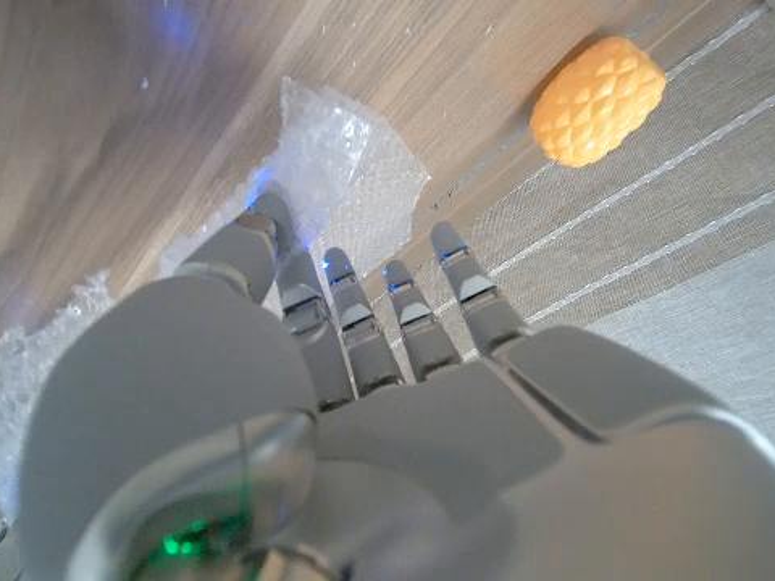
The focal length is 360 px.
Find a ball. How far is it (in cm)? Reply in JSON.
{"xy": [598, 99], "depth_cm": 30.7}
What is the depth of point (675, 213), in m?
0.571
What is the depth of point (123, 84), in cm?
13.8
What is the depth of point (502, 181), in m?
0.575
